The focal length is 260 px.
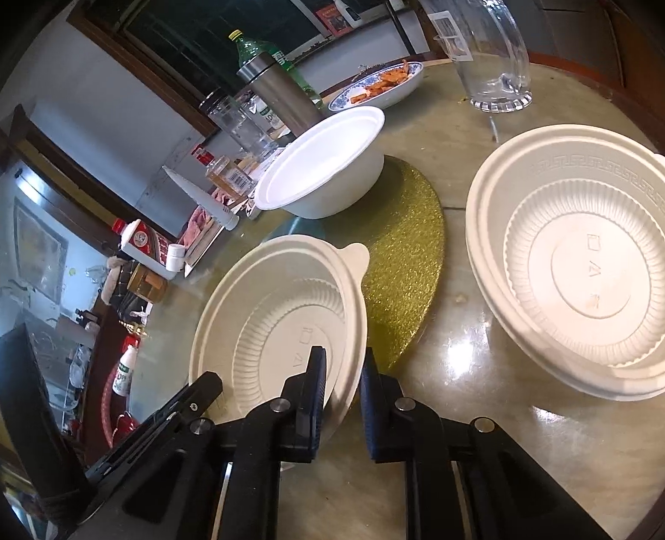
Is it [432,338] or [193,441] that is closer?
[193,441]

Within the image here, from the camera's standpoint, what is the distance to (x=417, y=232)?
7.76 inches

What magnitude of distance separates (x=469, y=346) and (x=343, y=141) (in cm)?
24.2

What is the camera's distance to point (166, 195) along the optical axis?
161.8cm

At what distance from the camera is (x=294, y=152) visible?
29.3 centimetres

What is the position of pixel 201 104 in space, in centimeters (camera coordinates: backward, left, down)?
(-42.4, 27.6, -35.2)

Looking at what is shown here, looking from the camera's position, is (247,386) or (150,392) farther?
(150,392)

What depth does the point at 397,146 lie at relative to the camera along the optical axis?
306 mm

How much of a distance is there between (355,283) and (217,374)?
13.3 centimetres

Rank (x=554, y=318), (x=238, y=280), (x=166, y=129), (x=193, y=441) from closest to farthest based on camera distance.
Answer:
(x=193, y=441), (x=554, y=318), (x=238, y=280), (x=166, y=129)

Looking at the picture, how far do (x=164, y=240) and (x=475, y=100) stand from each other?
0.60m

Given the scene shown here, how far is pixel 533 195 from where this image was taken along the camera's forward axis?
12.0cm

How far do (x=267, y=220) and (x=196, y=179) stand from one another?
159.1cm

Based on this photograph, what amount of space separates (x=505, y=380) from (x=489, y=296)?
8.4 cm

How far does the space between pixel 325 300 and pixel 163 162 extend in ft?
6.16

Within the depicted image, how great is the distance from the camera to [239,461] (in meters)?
0.05

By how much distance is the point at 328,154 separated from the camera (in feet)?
0.93

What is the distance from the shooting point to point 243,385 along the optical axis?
176mm

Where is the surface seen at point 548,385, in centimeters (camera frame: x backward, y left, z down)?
(-10.4, -12.6, 6.5)

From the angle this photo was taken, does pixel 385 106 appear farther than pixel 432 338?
Yes

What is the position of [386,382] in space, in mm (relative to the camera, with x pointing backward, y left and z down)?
(-93, -21, 43)

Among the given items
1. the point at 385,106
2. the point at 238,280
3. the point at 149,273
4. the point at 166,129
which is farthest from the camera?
the point at 166,129

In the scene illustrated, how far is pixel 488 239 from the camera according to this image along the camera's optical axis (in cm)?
9.9
